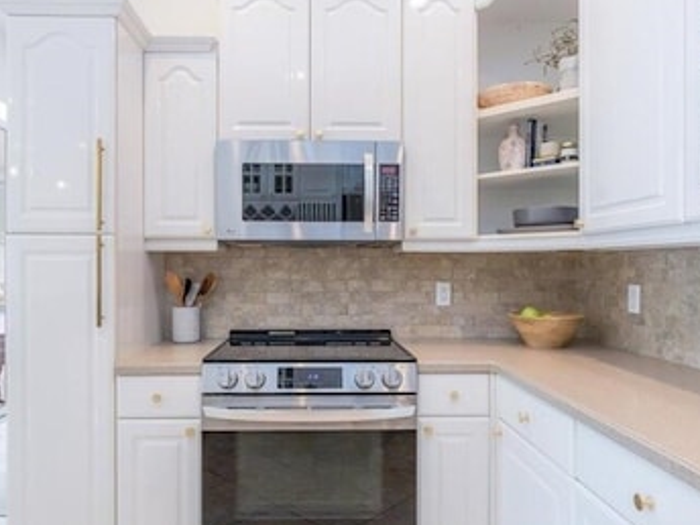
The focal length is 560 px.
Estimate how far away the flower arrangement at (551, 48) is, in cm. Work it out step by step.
Edges: (576, 18), (532, 64)
Actual size ≈ 27.4 cm
Size in pixels = √((576 − 532)² + (64 − 18)²) = 64 px
Depth = focal length × actual size ÷ size in pixels = 560 × 27.4 ÷ 64 = 239.8 cm
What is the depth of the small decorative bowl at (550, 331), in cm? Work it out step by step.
Edges: (510, 318), (582, 318)
Actual size ≈ 30.2 cm
Size in pixels = 582 − 510 = 72 px
Depth = focal length × actual size ÷ size in pixels = 560 × 30.2 ÷ 72 = 234.9 cm
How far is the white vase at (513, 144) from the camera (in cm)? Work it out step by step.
Edges: (513, 122), (513, 171)
Actual size ≈ 20.8 cm
Size in pixels = 171 − 122 = 49 px
Depth = focal length × actual size ÷ size in pixels = 560 × 20.8 ÷ 49 = 237.7 cm
